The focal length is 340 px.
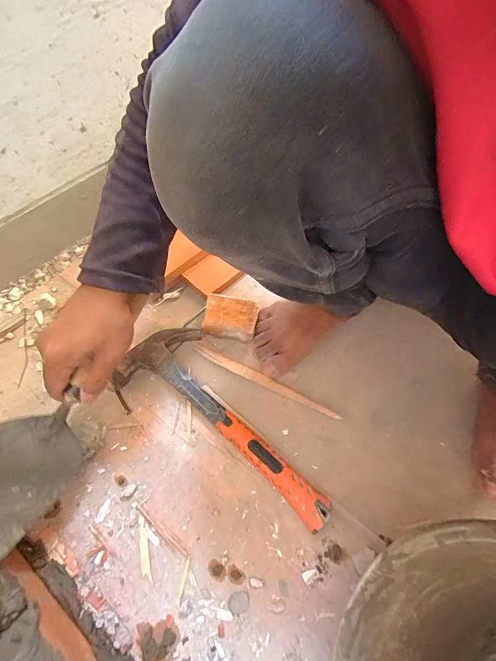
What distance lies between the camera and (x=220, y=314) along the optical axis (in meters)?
0.47

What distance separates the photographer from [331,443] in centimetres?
42.7

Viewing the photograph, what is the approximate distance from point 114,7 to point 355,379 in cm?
54.1

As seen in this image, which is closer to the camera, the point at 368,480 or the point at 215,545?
the point at 215,545

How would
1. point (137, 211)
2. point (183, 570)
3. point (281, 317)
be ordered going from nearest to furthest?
point (137, 211) → point (183, 570) → point (281, 317)

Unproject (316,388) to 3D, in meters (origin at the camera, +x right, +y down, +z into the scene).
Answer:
(0.093, 0.078, 0.460)

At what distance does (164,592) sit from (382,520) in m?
0.25

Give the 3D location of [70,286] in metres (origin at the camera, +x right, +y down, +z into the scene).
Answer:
(-0.269, -0.066, 0.526)

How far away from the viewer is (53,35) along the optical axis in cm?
37.8

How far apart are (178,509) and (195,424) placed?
0.10m

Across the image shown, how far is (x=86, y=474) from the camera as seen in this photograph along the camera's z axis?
39.8cm

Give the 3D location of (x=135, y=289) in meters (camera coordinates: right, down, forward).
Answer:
(-0.108, -0.039, 0.333)

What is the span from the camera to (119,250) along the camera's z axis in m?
0.31

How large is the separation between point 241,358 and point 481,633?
0.37 metres

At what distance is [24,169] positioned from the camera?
1.450ft

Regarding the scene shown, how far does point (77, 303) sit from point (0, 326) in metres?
0.24

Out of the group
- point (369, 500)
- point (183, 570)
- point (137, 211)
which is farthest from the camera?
point (369, 500)

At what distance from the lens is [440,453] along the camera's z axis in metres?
0.42

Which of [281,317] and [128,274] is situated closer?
[128,274]

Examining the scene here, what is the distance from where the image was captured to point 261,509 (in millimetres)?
388

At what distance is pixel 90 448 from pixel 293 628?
0.28 m

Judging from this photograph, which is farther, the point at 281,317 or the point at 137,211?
the point at 281,317

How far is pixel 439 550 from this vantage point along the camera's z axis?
27.3 cm
